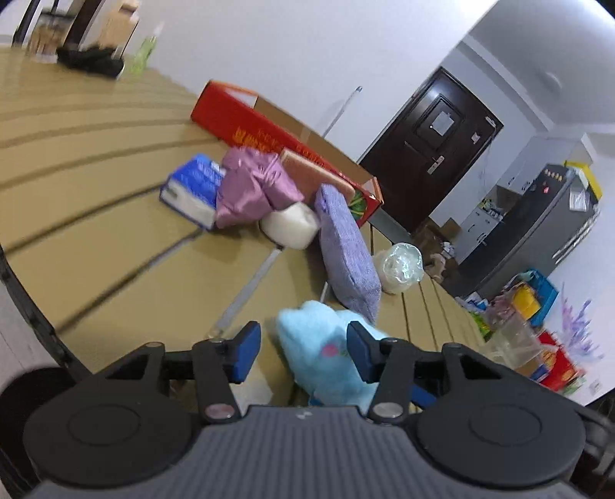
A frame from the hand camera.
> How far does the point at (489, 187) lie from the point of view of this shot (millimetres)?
about 3298 mm
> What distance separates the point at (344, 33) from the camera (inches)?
about 50 in
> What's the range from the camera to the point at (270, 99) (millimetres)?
about 1512 mm
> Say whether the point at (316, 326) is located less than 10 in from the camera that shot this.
yes
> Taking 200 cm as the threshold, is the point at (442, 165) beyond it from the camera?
yes
